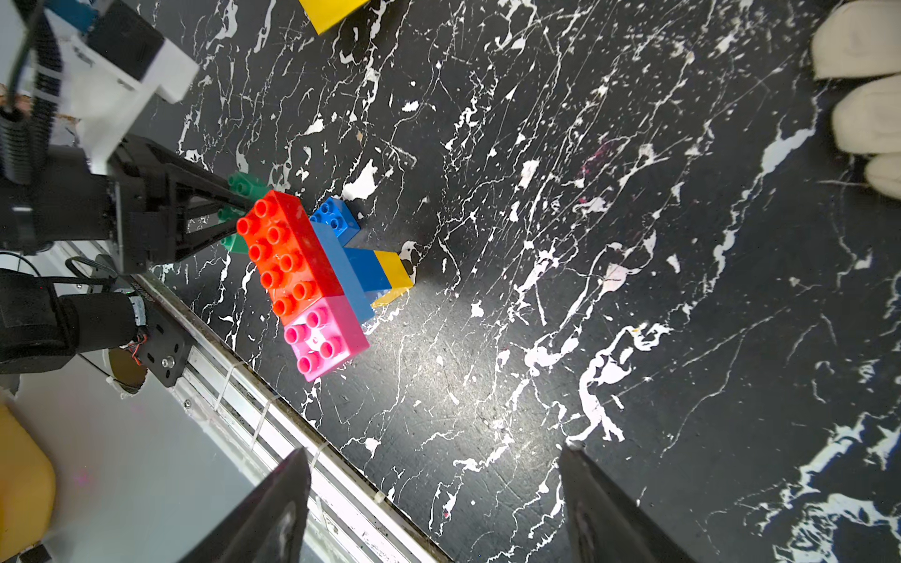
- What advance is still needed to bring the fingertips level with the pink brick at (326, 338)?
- Around 6.9 cm
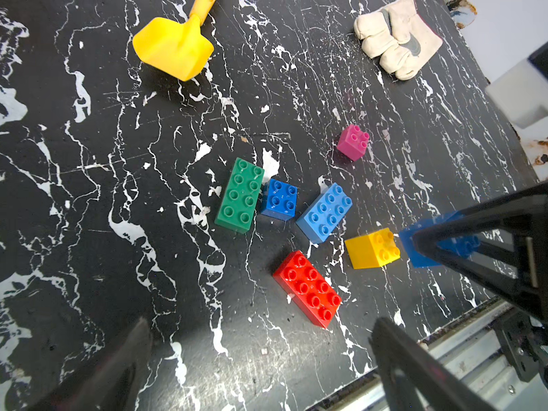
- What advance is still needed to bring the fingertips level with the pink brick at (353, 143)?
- Around 23.1 cm
